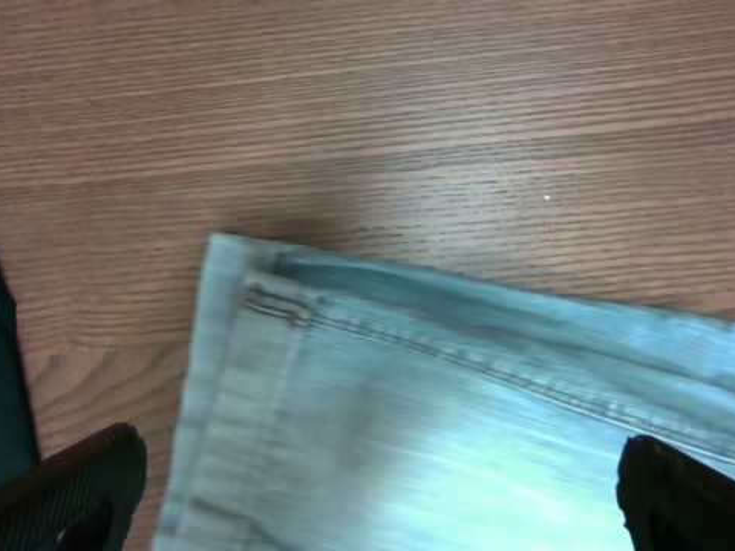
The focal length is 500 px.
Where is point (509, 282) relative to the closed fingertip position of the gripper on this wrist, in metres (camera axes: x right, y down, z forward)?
(0.074, -0.030, 0.172)

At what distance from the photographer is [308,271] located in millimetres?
269

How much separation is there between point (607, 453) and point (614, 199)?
141 millimetres

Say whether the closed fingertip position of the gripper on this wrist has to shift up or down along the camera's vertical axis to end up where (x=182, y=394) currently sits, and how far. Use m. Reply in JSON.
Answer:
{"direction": "down", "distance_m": 0.031}

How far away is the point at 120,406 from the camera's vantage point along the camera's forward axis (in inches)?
10.92

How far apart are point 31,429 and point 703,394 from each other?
37.3 cm

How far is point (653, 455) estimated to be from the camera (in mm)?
83

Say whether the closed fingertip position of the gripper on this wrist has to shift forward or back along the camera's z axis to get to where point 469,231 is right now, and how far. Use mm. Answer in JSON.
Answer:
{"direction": "forward", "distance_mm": 170}

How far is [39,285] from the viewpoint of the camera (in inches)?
10.75

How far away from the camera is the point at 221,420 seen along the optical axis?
0.277 metres

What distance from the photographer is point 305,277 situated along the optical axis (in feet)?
0.884

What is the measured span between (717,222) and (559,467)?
160 mm

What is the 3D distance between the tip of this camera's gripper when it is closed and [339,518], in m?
0.212

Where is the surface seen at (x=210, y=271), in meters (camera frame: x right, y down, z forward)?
(-0.084, -0.002, 0.270)

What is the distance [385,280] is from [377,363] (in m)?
0.045

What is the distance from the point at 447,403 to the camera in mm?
270

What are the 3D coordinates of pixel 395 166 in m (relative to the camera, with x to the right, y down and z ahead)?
(0.015, -0.058, 0.263)

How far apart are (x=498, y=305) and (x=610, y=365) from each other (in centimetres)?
7.0

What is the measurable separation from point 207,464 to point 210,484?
12 mm

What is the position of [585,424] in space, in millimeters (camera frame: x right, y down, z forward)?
(120, 82, 268)

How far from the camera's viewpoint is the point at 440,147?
26.2 cm

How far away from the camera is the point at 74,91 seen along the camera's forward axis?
0.867 ft
